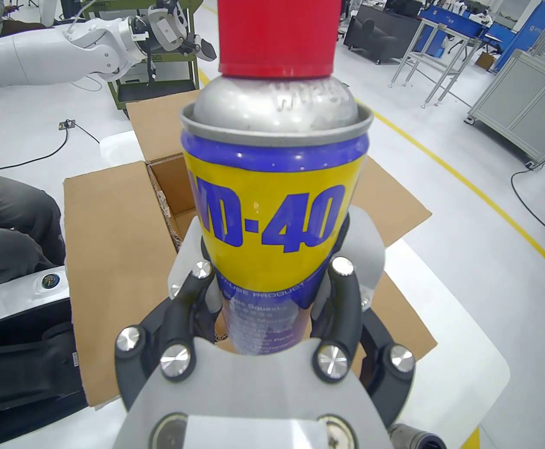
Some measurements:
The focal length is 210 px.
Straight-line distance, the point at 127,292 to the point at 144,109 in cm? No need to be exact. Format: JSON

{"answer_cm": 32}

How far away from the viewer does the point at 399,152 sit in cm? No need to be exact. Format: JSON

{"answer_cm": 188}

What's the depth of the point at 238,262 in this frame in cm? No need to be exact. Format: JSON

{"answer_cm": 8}

